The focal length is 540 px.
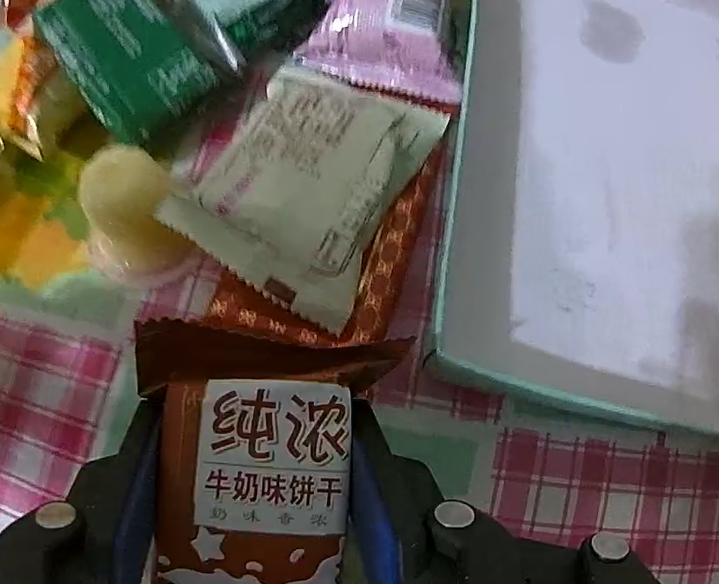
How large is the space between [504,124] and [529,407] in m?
0.102

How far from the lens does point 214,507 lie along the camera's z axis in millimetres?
91

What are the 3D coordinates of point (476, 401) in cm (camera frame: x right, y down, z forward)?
(3.6, 3.3, 16.0)

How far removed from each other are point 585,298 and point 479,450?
61 mm

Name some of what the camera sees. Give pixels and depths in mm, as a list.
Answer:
- brown-and-white milk biscuit packet (251, 514): 92 mm

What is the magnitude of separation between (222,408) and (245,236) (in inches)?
2.45

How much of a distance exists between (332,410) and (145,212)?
0.290 feet

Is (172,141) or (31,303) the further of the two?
(172,141)

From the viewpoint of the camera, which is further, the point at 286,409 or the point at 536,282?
the point at 536,282

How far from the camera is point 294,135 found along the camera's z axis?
0.158 m

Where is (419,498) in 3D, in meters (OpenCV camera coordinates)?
(0.011, 0.035, 0.086)

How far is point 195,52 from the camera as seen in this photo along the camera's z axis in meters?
0.173

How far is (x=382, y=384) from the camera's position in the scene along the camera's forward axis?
0.529 feet

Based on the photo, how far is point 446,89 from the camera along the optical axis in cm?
18.4

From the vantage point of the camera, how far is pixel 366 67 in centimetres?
18.9

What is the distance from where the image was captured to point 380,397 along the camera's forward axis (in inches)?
6.29

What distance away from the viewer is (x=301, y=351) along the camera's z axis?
0.353ft

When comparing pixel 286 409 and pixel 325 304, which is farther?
pixel 325 304
